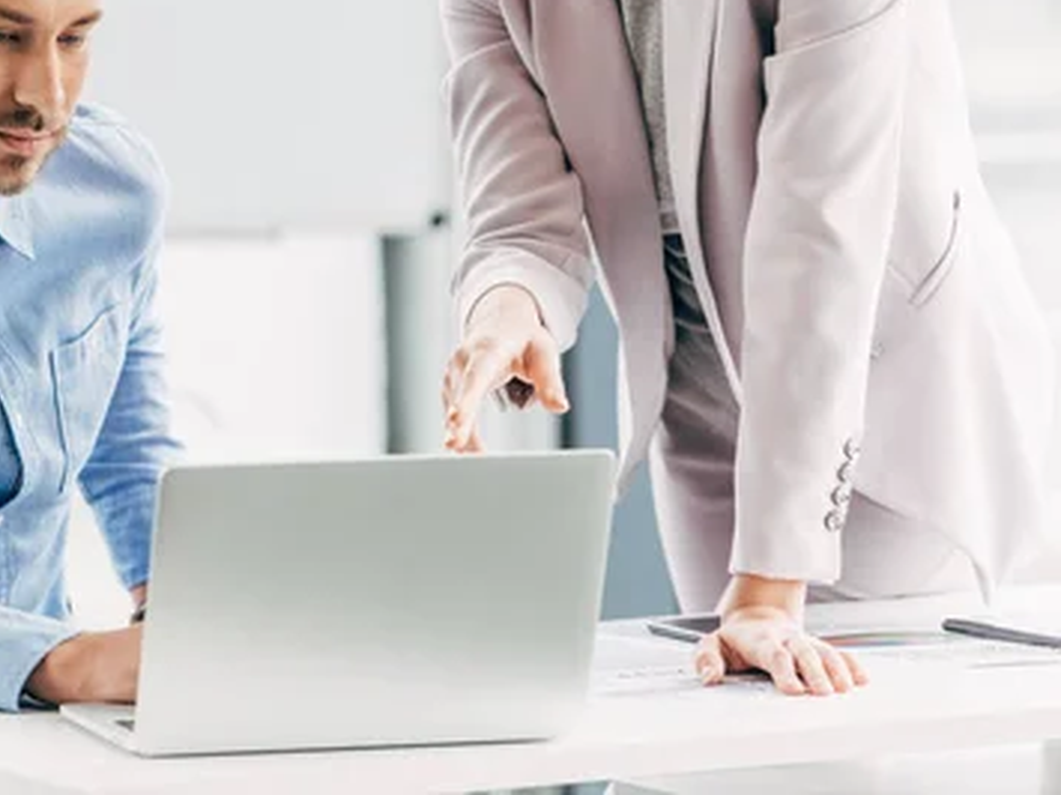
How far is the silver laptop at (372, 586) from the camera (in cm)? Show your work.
Endpoints: (62, 710), (587, 689)
Real size ≈ 28.4 cm
Apparent size = √((587 - 62)² + (710 - 689)²) = 525 px
Focal length ≈ 4450 px
Depth = focal length · real size / apparent size = 4450 · 28.4 / 525 = 240.7 cm
